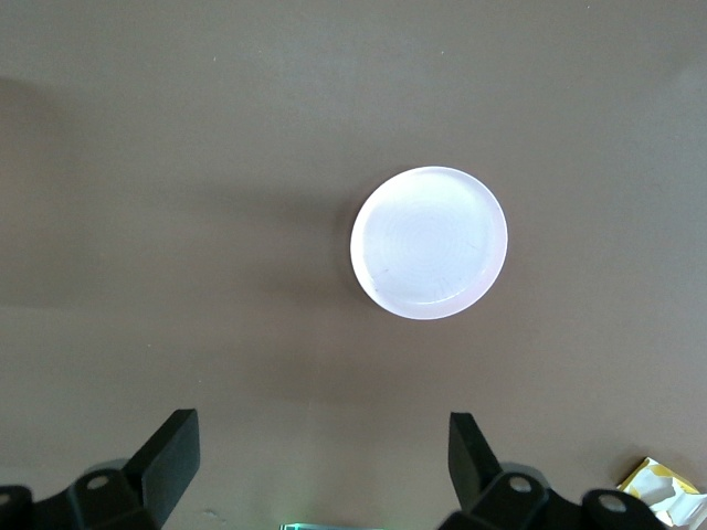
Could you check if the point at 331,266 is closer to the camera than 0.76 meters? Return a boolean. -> True
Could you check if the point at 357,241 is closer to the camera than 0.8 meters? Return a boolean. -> True
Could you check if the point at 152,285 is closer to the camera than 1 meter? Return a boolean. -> True
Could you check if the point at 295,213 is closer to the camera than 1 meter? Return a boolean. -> True
